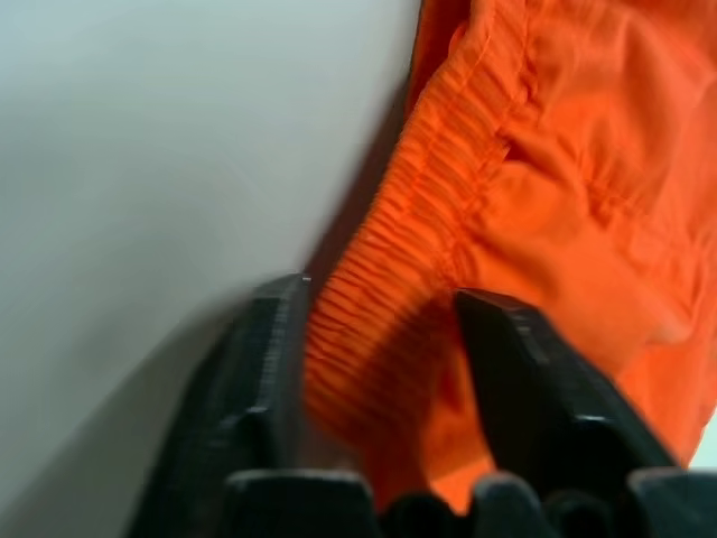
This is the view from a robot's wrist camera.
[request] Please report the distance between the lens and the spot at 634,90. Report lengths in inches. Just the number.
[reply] 4.9
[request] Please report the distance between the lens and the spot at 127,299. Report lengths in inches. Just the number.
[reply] 3.4
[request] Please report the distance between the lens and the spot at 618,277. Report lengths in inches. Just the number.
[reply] 4.8
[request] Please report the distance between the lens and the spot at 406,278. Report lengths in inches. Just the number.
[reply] 3.9
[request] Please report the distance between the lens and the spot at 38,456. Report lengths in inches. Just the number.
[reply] 3.3
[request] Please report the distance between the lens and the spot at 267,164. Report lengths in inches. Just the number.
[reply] 3.9
